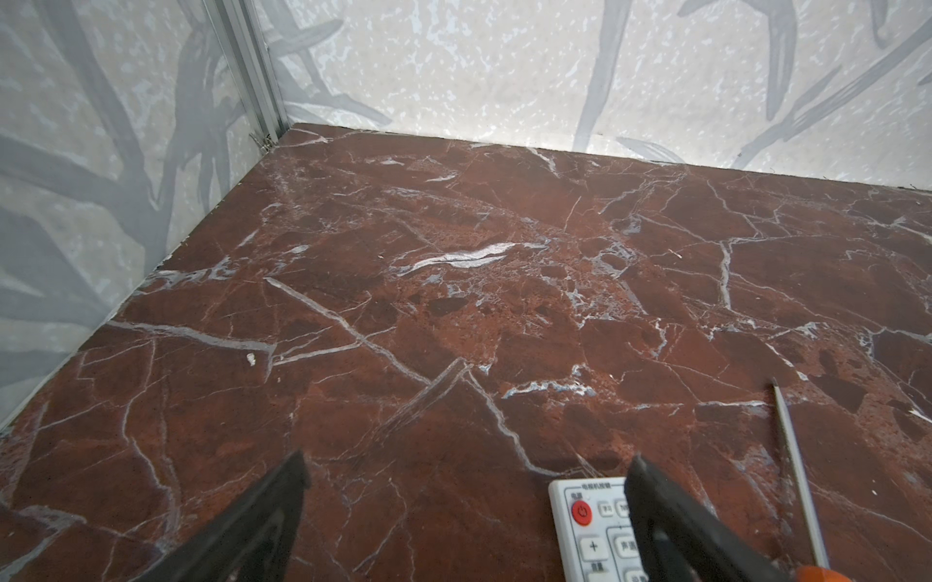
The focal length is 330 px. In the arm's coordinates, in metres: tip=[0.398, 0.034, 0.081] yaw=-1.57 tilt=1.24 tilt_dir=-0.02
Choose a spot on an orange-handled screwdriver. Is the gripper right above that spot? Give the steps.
Orange-handled screwdriver: at (796, 468)
Spot straight below the gripper: (453, 532)
Error right in the picture ~ 0.174 m
Error up in the picture ~ 0.023 m
Picture right, in the arm's axes = (cos(yaw), sin(yaw)) = (cos(-1.57), sin(-1.57)) = (0.001, -1.000)
Picture up, in the arm's axes = (-sin(yaw), cos(yaw)) = (1.000, 0.001)
Move = error right * picture right + error up * picture up = 0.174 * (0.001, -1.000) + 0.023 * (1.000, 0.001) = (0.023, -0.174) m
Target = tip + move = (0.398, 0.034) + (0.023, -0.174) = (0.421, -0.140) m
Length of the move = sqrt(0.023**2 + (-0.174)**2) = 0.176 m
Lined up (within 0.02 m)? 0.176 >= 0.02, so no
